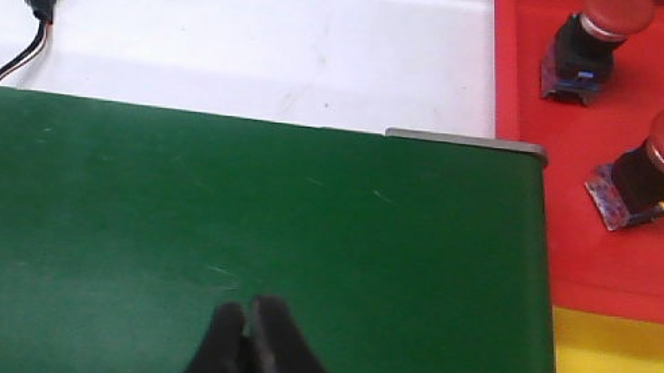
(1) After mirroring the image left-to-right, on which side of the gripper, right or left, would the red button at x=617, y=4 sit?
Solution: Left
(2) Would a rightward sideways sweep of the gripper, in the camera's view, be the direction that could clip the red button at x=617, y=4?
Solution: Yes
